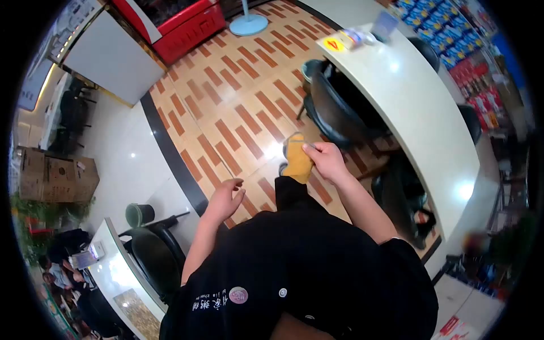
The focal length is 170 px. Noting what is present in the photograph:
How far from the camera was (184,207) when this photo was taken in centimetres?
136.1

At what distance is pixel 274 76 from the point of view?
54.10 inches

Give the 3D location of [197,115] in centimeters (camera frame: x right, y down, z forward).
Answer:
(-68.1, -51.8, 141.8)

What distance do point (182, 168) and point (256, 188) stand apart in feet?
4.319

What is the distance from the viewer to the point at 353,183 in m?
0.335

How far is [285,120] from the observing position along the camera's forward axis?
1346 mm

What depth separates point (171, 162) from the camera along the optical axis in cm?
229.1

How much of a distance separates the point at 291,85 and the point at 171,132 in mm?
1167

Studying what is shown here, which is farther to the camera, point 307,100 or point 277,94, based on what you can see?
point 277,94

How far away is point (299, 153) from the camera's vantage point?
384mm

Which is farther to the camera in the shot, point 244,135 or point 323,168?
point 244,135

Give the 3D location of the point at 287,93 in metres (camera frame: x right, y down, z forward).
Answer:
(0.125, -0.668, 1.360)

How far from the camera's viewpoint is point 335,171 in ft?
1.144

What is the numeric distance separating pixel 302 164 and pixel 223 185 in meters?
0.199

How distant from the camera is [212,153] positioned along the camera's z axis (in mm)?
1371

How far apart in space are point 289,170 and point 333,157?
110 millimetres

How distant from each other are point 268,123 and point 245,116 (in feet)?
0.662

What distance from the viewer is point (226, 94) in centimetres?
137.6

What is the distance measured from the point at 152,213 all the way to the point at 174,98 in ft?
3.821

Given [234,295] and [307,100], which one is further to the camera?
[307,100]

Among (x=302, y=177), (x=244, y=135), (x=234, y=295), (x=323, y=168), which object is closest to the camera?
(x=234, y=295)

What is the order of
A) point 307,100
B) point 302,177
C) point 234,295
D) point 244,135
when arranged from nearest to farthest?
point 234,295, point 302,177, point 307,100, point 244,135

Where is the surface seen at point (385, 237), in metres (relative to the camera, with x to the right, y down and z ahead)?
(0.243, 0.138, 0.302)
